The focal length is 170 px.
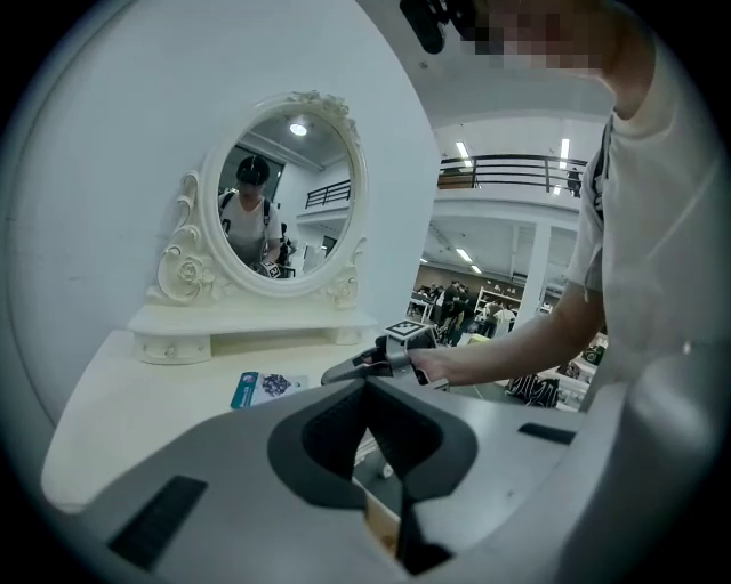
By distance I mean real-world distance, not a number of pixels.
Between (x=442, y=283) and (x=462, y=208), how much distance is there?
3.41 m

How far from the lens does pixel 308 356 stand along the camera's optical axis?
47.5 centimetres

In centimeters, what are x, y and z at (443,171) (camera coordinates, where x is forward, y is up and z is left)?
(278.6, 239.1, -157.5)

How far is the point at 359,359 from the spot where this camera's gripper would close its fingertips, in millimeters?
149

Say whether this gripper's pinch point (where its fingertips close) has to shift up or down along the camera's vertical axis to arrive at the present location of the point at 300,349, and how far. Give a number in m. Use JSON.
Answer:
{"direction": "down", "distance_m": 0.120}

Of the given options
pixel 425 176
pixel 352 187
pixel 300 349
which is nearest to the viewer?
pixel 300 349

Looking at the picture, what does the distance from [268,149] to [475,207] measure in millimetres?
2866

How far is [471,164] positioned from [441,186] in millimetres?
818

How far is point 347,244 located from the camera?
2.123ft

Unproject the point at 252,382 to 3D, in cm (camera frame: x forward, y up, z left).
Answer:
(30.3, -18.8, 23.1)

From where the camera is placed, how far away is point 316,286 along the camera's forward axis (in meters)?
0.59

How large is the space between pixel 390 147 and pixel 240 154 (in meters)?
0.63

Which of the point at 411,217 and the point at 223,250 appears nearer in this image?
the point at 223,250

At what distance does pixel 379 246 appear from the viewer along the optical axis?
782 millimetres

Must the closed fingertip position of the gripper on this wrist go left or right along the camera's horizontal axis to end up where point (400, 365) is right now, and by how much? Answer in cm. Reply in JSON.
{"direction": "right", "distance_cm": 4.1}

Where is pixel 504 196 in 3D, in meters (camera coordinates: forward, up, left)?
(1.856, 1.378, -2.003)

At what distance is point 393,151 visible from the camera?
2.194ft

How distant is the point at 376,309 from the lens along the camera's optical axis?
2.925 ft

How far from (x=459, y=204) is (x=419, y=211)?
2123mm

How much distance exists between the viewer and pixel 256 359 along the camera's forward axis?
0.38m

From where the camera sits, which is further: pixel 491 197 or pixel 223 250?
pixel 491 197

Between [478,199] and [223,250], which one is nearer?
[223,250]

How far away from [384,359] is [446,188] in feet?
11.47

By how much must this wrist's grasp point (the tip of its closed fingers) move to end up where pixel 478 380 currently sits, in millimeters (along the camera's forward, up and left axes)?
(105, -77, -164)

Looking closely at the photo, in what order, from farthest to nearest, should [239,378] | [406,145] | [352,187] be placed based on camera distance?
[406,145] → [352,187] → [239,378]

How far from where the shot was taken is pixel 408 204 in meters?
0.86

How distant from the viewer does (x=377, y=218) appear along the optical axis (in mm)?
719
